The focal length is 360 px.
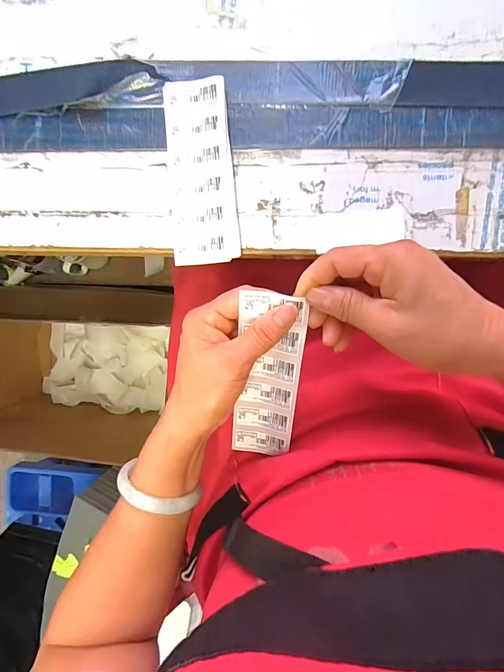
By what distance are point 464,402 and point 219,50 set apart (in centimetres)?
37.0

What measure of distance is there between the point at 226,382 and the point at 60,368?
1020 millimetres

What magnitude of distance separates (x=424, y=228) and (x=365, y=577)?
268 millimetres

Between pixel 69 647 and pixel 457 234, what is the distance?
0.45 metres

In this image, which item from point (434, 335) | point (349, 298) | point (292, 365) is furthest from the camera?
point (292, 365)

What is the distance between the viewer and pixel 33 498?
3.391 ft

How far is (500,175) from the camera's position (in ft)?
1.00

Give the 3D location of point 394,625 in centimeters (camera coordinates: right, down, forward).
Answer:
(6.7, 13.5, 16.8)

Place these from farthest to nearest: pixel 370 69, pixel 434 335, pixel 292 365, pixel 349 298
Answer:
pixel 370 69 > pixel 292 365 > pixel 349 298 > pixel 434 335

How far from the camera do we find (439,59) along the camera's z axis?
30.7cm

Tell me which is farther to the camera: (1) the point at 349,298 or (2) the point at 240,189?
(2) the point at 240,189

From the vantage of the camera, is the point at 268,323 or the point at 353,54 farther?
the point at 353,54

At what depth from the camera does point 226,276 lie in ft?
1.33

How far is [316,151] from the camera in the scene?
319 millimetres

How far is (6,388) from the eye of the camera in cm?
95.6

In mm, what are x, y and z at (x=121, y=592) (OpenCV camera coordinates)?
(-100, 195, 274)

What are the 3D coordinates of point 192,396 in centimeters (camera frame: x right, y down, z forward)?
(-4.2, 4.3, 25.5)

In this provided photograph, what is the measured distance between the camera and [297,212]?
32.4 centimetres

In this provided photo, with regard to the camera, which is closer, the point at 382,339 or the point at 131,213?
the point at 382,339

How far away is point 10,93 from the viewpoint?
1.114ft

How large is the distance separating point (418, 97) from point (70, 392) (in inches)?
43.33

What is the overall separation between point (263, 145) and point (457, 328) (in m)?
0.23

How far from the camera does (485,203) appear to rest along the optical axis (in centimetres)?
30.7
